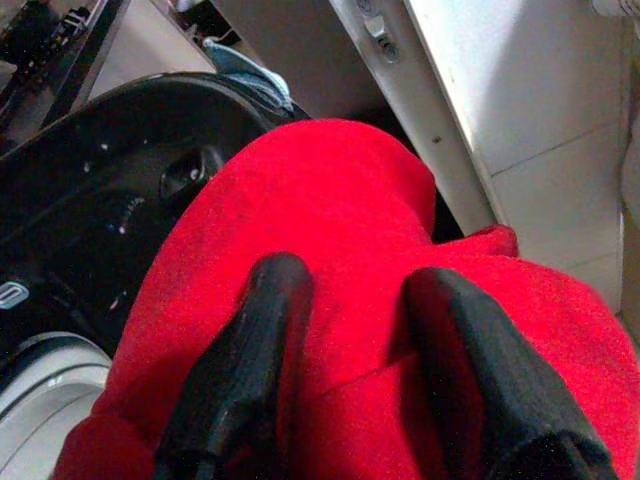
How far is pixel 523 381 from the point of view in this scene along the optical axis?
6.1 cm

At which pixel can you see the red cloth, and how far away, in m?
(340, 200), 0.139 m

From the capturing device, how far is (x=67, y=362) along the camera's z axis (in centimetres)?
35.1

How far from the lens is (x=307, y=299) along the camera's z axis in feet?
0.31

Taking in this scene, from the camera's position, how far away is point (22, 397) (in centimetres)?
34.4

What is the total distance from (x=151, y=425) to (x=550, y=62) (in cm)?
33.0

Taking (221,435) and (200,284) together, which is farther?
(200,284)

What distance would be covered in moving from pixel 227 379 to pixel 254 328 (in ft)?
0.04

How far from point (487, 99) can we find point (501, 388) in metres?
0.32

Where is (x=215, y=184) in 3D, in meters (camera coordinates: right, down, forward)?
(-0.039, -0.020, 0.146)

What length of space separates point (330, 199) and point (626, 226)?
18.96 inches

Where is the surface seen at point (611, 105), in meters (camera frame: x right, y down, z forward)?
(0.228, -0.108, 0.321)

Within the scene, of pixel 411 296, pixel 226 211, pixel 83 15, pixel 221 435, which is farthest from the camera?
pixel 83 15

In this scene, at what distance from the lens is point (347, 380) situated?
8.4 cm

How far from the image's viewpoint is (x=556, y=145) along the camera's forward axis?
1.150ft

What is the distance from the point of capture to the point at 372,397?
0.260 feet

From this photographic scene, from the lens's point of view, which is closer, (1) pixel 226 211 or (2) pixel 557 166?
(1) pixel 226 211

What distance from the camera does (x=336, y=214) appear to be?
130 mm
